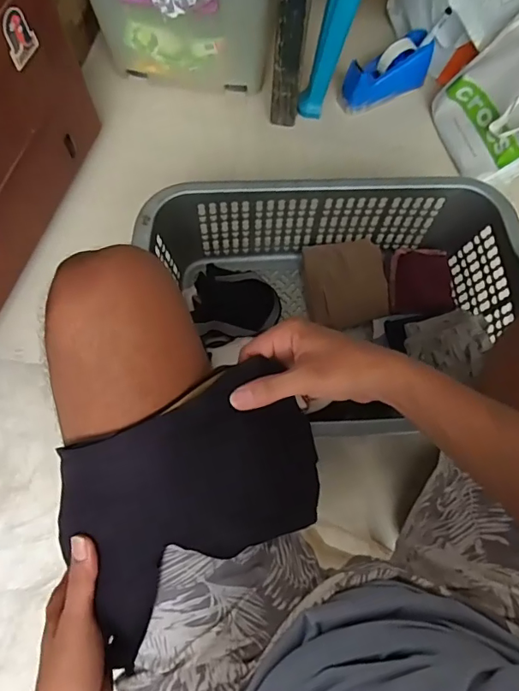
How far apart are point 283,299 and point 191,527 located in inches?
25.04

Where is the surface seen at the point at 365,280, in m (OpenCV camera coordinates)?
(0.199, -0.122, 0.924)

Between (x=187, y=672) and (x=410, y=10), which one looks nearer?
(x=187, y=672)

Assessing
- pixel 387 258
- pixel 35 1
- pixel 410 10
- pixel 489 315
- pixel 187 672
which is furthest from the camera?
pixel 410 10

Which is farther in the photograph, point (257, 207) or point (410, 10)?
point (410, 10)

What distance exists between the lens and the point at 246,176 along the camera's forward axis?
3.992 feet

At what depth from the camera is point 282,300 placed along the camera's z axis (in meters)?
0.96

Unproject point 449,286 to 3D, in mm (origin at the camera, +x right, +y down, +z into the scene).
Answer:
(363, -112, 940)

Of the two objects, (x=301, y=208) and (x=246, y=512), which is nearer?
(x=246, y=512)

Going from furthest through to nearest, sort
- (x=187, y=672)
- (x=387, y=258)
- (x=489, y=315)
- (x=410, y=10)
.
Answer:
(x=410, y=10), (x=387, y=258), (x=489, y=315), (x=187, y=672)

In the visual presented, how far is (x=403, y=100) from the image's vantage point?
107.8 centimetres

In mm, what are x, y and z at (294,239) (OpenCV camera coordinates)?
(66, -204, 942)

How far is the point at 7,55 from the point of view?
702 mm

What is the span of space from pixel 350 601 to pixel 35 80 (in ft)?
2.79

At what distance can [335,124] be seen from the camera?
3.638 feet

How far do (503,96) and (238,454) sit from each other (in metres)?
0.91

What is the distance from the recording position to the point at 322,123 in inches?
44.60

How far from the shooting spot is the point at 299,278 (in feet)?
3.19

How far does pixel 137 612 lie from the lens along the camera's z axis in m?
0.37

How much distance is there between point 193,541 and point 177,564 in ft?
0.06

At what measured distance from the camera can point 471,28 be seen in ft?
2.94

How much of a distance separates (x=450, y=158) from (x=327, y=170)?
0.28 metres

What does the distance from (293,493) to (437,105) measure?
0.95 meters
